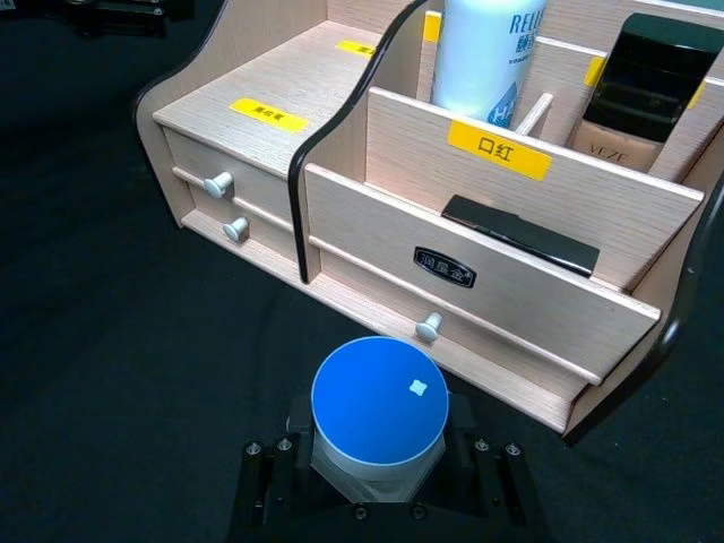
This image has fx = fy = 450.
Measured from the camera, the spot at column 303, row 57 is 30.2 centimetres away.
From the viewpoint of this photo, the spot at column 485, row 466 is 13.3 centimetres away.
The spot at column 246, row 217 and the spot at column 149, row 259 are 7.2 centimetres apart.
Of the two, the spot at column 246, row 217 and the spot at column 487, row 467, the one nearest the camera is the spot at column 487, row 467.
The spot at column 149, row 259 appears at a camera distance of 28.8 centimetres.
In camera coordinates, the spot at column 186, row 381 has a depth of 23.3 centimetres.
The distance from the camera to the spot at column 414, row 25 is 24.2 centimetres.
